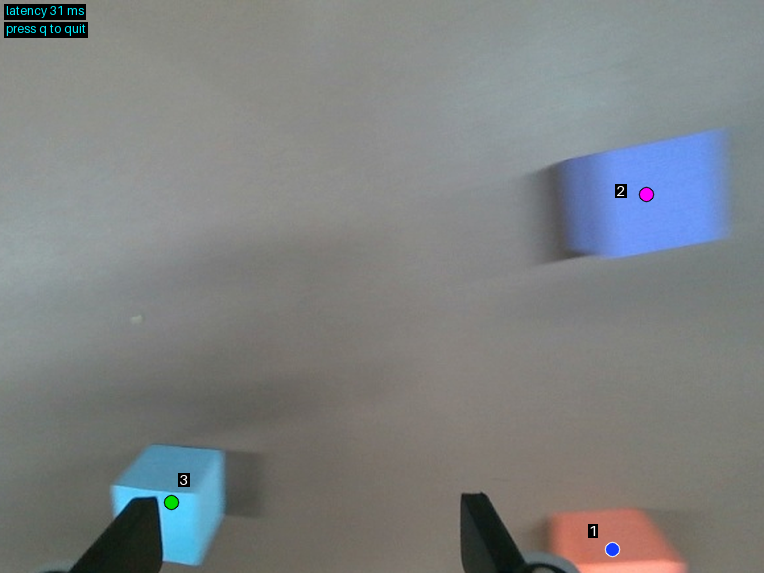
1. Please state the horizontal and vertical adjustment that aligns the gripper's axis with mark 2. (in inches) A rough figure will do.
7 in right and 4 in up
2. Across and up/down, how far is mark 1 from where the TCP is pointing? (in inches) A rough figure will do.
8 in right and 5 in down
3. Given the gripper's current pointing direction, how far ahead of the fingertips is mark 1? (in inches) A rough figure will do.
around 7 in
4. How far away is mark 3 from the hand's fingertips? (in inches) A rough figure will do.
around 9 in
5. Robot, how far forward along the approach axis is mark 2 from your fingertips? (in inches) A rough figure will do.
around 5 in
